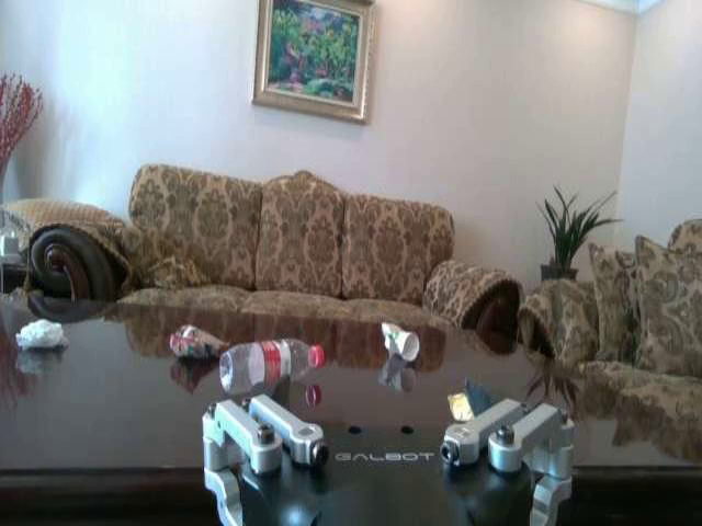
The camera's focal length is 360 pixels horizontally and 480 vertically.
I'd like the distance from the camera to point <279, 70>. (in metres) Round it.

2.5 metres.

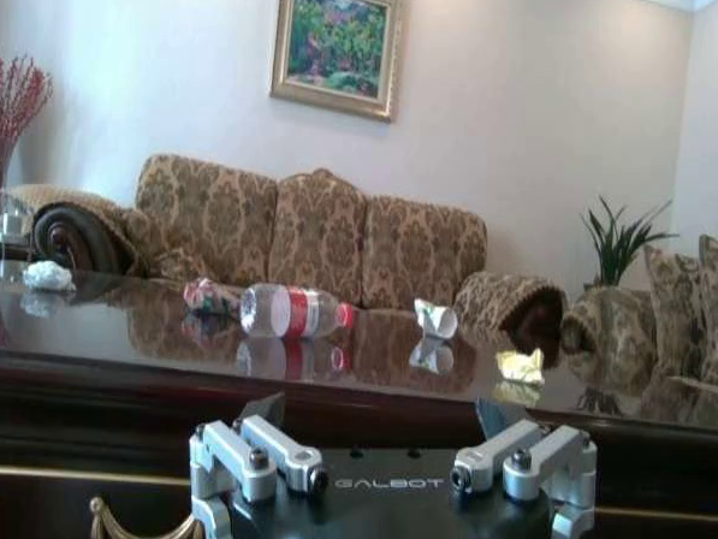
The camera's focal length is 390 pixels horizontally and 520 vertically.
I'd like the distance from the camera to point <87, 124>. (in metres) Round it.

2.4 metres.

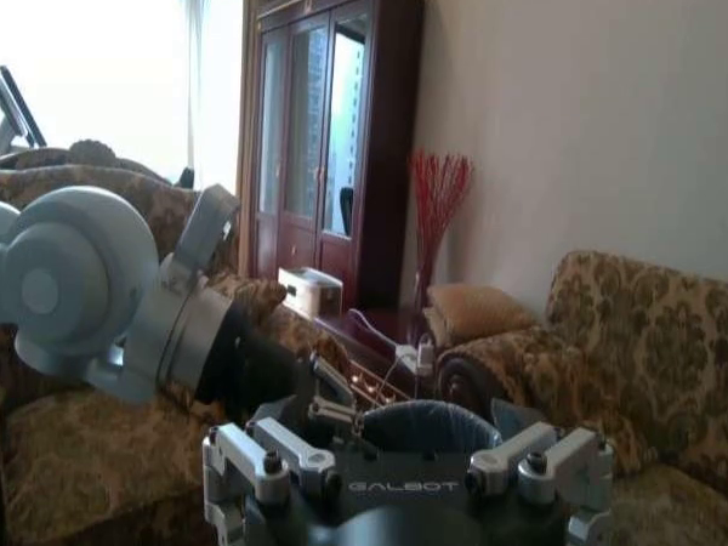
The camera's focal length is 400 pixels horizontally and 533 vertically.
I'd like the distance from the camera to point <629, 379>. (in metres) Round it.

1.5 metres.

